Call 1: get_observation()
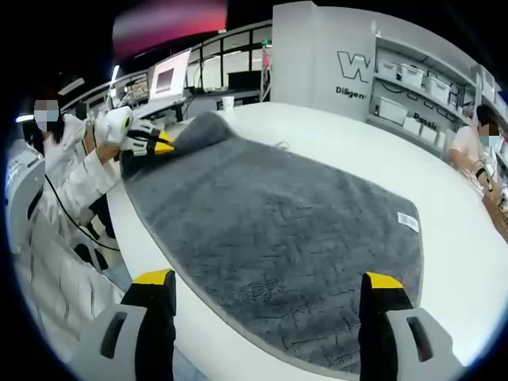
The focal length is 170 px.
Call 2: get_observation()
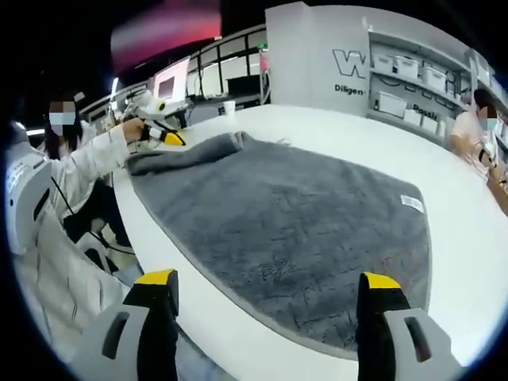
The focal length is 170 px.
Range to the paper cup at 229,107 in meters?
Approximately 0.877 m.

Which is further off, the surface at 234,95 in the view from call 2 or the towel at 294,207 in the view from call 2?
The surface at 234,95 in the view from call 2 lies farther out.

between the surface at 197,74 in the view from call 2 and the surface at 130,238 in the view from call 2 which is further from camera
It would be the surface at 197,74 in the view from call 2.

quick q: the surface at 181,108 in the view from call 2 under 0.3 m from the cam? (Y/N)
N

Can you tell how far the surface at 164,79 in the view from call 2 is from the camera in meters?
Approximately 0.608 m.

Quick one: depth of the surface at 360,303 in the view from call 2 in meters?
About 0.073 m from the camera.

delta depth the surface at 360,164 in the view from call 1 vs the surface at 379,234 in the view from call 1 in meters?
Close to 0.172 m.

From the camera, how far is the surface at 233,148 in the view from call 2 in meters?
Roughly 0.394 m from the viewpoint.

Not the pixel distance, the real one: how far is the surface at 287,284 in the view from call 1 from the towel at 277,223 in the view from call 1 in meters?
Just about 0.087 m.

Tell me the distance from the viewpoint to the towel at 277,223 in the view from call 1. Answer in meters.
0.223 m or so.

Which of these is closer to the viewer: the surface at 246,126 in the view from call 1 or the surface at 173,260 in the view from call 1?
The surface at 173,260 in the view from call 1, I think.

